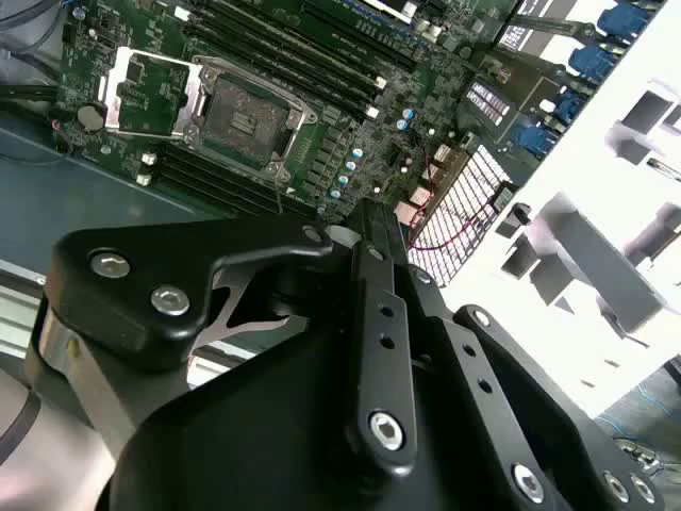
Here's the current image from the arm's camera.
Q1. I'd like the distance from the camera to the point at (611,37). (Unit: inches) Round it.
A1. 8 inches

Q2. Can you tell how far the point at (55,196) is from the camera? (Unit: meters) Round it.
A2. 0.31 meters

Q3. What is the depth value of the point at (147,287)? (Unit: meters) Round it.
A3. 0.07 meters

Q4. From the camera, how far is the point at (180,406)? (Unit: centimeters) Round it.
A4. 6 centimeters

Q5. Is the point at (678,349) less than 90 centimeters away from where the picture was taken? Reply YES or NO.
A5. YES

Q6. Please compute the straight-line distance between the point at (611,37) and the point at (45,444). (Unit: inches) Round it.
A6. 20 inches

